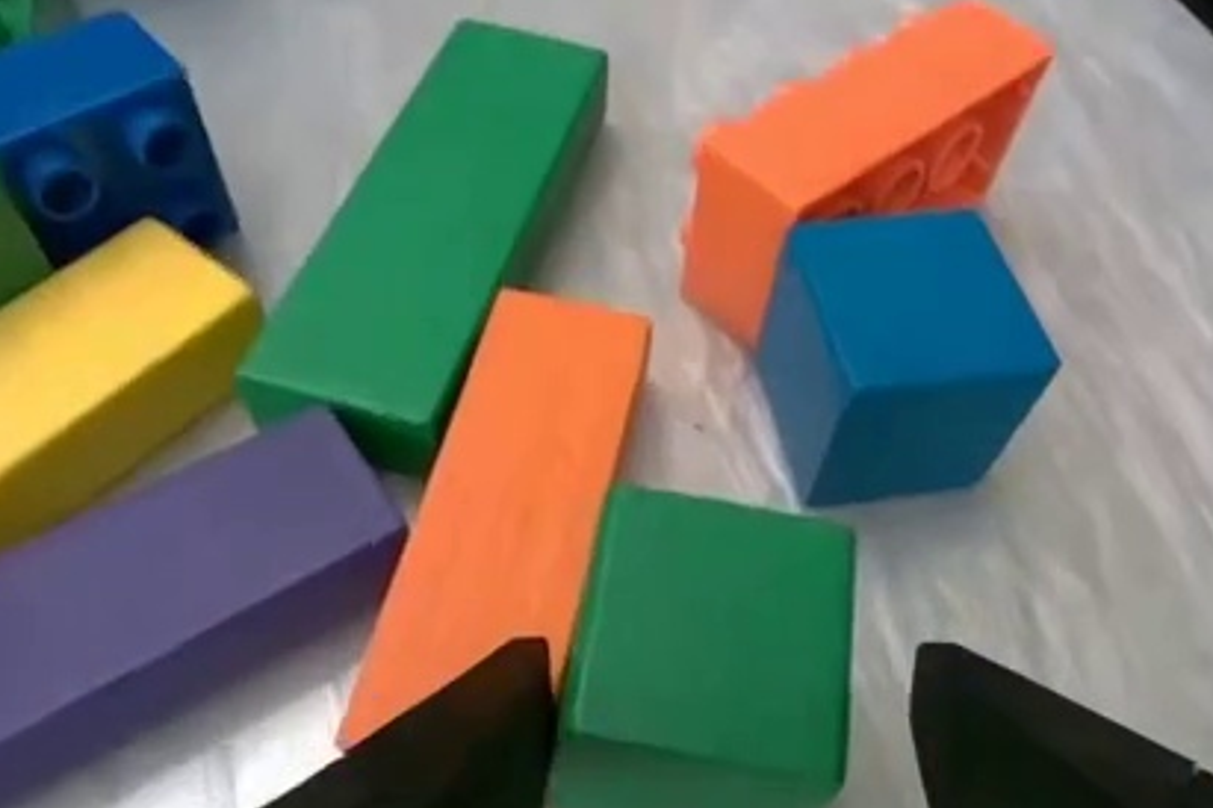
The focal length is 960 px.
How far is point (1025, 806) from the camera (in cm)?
7.8
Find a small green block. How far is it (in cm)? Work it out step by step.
Pixel: (706, 659)
Edge pixels: (573, 646), (850, 687)
Span in the image = √((850 - 573)² + (687 - 646)²) = 280 px
Real span ≈ 3.0 cm
Depth = focal length · real span / span in the image = 960 · 3.0 / 280 = 10.3 cm
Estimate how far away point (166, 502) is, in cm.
12.2
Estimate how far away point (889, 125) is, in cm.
14.6
